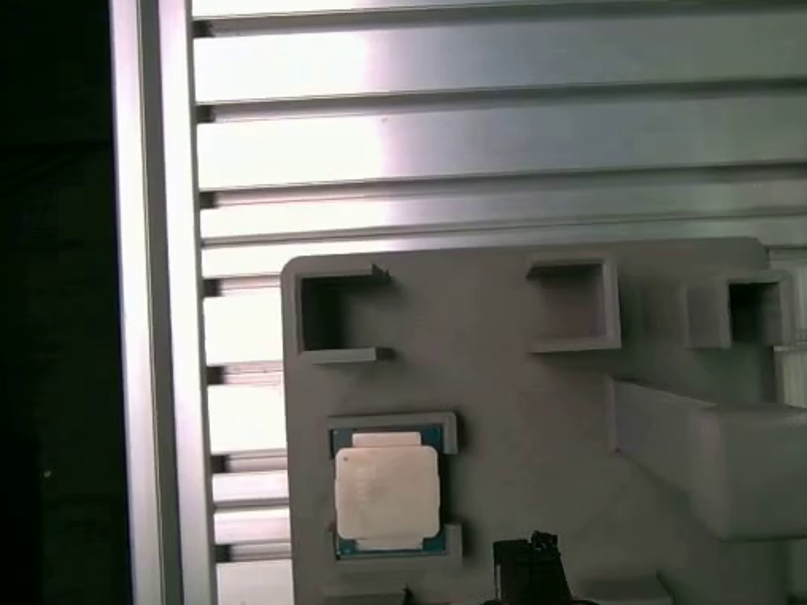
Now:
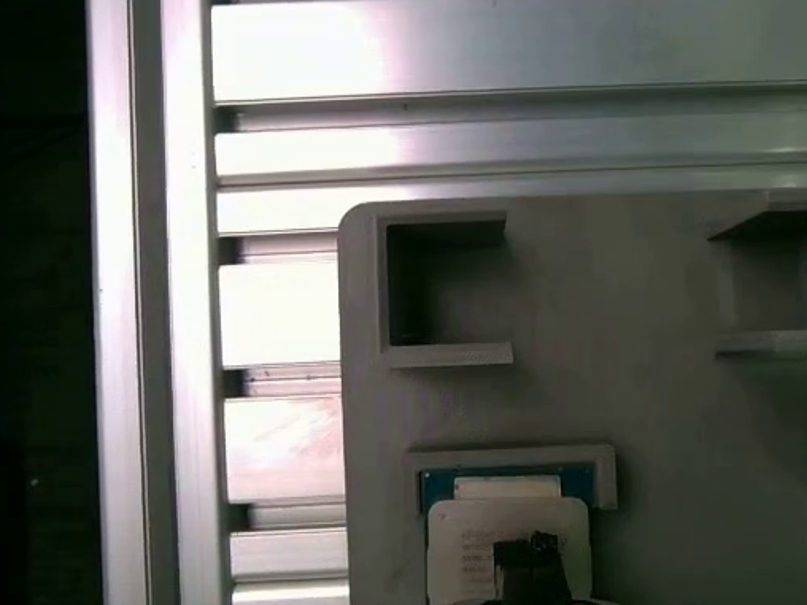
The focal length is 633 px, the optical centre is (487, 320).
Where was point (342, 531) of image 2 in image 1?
[285, 472]
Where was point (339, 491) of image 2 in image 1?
[283, 446]
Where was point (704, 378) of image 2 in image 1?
[522, 369]
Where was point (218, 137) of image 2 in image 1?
[202, 212]
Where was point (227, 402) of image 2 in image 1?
[210, 388]
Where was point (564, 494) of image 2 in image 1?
[423, 444]
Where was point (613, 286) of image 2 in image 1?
[462, 309]
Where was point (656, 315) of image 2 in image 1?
[491, 328]
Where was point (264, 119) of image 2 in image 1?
[234, 196]
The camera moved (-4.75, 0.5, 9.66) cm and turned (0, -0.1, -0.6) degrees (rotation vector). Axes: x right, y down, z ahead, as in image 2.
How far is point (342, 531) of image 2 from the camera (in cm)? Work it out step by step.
Match in image 1: (285, 472)
Lens distortion: small
Without the rotation = (285, 472) rotated by (0, 0.1, 0.6) degrees = (285, 470)
Shift in y = 470 − 531 = -61 px
Pixels from centre = 470 − 320 = 150 px
Depth = (focal length × move down − pixels from centre × move ahead) / shift = (633 × 0.5 − 150 × 9.66) / (-61) = (316.5 − 1449) / (-61) = -1132.5 / (-61) = 18.6 cm
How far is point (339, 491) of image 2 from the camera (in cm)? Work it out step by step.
Match in image 1: (283, 446)
Lens distortion: small
Without the rotation = (283, 446) rotated by (0, 0.1, 0.6) degrees = (283, 444)
Shift in x = 283 − 339 = -56 px
Pixels from centre = 283 − 487 = -204 px
Depth = (focal length × move right − pixels from centre × move ahead) / shift = (633 × (-4.75) − (-204) × 9.66) / (-56) = (-3006.75 − (-1970.64)) / (-56) = -1036.11 / (-56) = 18.5 cm
